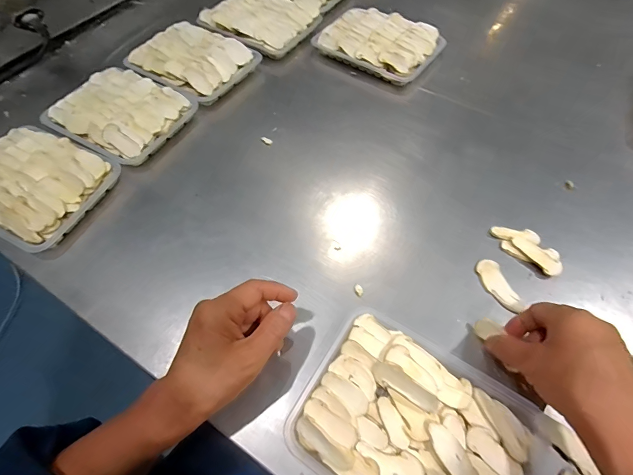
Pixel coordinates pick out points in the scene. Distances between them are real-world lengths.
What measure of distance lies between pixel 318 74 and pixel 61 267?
0.42m

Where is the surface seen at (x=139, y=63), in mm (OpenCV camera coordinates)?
(-271, -267, 520)

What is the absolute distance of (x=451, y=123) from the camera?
53.0cm

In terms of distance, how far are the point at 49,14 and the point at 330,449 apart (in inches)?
29.77

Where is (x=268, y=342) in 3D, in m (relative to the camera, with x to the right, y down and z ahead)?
(-0.037, 0.080, 0.260)

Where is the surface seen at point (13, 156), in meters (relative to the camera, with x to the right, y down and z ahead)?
(-0.353, -0.094, 0.394)

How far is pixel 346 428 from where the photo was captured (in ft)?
0.88

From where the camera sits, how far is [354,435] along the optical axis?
266 mm

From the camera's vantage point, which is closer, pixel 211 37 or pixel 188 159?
pixel 188 159

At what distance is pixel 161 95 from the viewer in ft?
1.49

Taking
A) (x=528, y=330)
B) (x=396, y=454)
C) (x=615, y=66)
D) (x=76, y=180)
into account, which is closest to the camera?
(x=396, y=454)

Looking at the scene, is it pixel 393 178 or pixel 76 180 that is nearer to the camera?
pixel 76 180

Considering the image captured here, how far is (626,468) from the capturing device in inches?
7.56

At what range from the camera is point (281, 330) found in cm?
27.2

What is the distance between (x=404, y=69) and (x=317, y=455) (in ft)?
1.62

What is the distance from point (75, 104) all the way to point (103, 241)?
0.707 ft

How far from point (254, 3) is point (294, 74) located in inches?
6.95

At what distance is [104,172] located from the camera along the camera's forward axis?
406 mm

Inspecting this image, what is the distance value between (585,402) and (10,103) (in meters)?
0.77

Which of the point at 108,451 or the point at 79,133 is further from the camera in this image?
the point at 79,133

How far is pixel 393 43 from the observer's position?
1.674 feet

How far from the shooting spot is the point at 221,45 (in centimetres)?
50.0

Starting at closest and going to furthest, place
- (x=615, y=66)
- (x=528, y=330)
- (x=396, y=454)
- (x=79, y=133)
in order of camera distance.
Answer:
(x=396, y=454) → (x=528, y=330) → (x=79, y=133) → (x=615, y=66)
